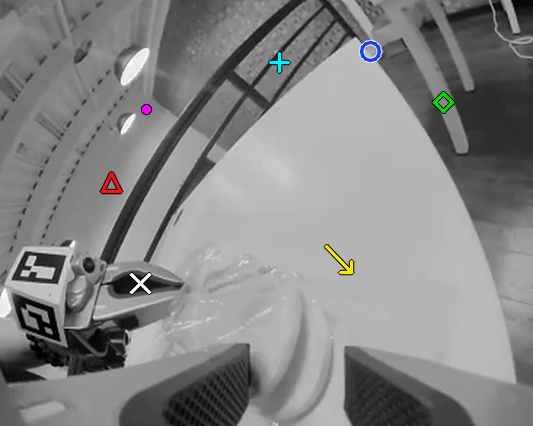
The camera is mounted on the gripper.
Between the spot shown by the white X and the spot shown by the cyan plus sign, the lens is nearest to the spot shown by the white X.
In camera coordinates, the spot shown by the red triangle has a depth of 4.5 m.
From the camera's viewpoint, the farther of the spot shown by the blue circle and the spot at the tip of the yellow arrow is the spot shown by the blue circle.
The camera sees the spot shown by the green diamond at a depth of 0.6 m.
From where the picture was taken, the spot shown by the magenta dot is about 4.8 m away.
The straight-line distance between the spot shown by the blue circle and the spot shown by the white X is 2.6 m.
